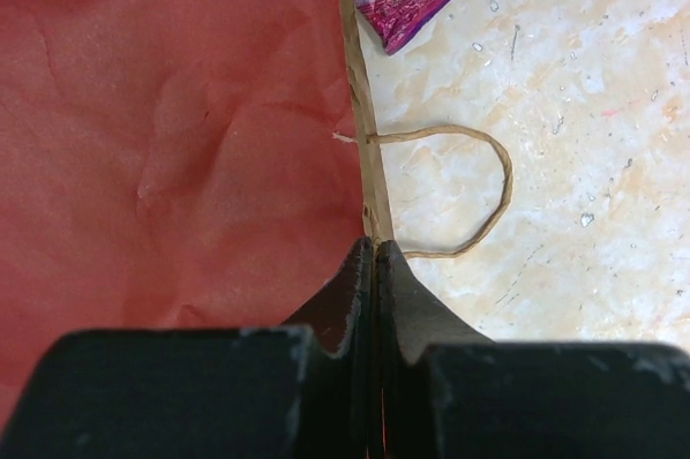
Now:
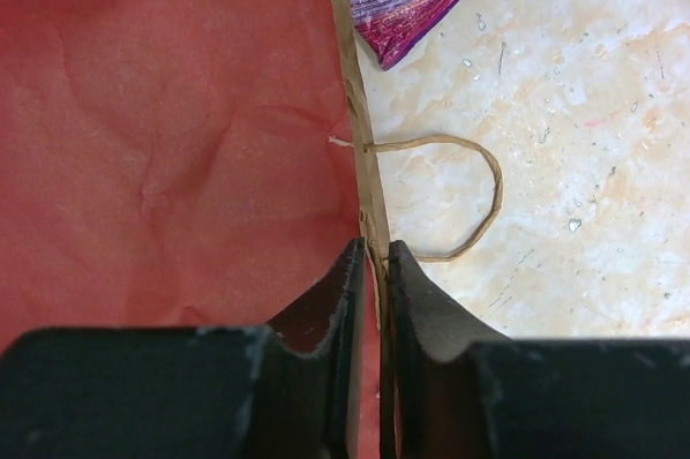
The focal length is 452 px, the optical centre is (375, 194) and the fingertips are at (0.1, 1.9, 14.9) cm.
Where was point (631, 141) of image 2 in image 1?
[650, 131]
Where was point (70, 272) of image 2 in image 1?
[62, 277]
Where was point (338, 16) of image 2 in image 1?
out of view
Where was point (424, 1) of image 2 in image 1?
out of view
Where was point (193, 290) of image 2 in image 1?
[191, 289]
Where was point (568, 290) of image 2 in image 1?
[577, 286]
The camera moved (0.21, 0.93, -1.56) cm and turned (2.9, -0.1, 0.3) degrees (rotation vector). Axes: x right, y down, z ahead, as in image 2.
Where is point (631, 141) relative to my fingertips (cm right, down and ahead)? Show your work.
In image 1: (650, 131)
Lens distortion: small
With the camera's turn undone = (650, 131) rotated by (-2.9, 0.1, -0.3) degrees = (649, 153)
Disparity in x = 649 - 631 = 18 px
Pixels from centre = 649 - 375 = 274 px
Depth = (focal length * move right - pixels from centre * move ahead) / disparity = (452 * 0.21 - 274 * (-1.56)) / 18 = (94.92 - (-427.44)) / 18 = 522.36 / 18 = 29.0 cm
Right of the camera ~ 16.6 cm
Down from the camera ~ -3.5 cm
From the fingertips = (right, down, depth) - fingertips = (16.6, -3.5, 29.0) - (0.1, 1.9, 14.9) = (16.5, -5.4, 14.1) cm
Is that point where the fingertips would close? no
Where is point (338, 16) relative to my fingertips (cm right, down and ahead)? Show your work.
In image 1: out of view, so can't triangulate
Depth by eye ~ 24.9 cm
Right of the camera = (x - centre x) * depth / focal length = (338 - 375) * 24.9 / 452 = -2.0 cm
Down from the camera = (y - centre y) * depth / focal length = (16 - 194) * 24.9 / 452 = -9.8 cm
From the fingertips = (right, down, depth) - fingertips = (-2.0, -9.8, 24.9) - (0.1, 1.9, 14.9) = (-2.1, -11.7, 10.0) cm
Is that point where the fingertips would close? no
